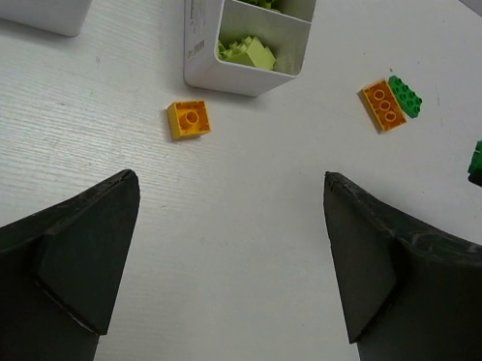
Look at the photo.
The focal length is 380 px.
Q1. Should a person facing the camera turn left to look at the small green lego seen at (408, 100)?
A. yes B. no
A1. A. yes

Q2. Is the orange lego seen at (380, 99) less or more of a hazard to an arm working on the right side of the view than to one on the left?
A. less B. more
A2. B. more

